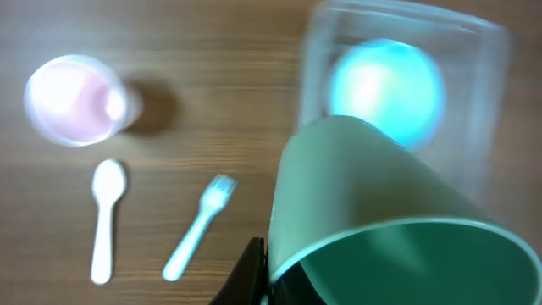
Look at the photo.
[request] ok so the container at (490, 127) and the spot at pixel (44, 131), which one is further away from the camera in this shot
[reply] container at (490, 127)
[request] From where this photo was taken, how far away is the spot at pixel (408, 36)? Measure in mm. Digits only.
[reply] 356
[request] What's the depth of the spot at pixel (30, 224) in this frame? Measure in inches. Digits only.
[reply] 12.9
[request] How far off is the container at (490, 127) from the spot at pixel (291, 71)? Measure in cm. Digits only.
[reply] 29.8
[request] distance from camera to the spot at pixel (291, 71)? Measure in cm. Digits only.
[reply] 34.3
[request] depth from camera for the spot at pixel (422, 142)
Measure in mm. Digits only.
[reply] 377
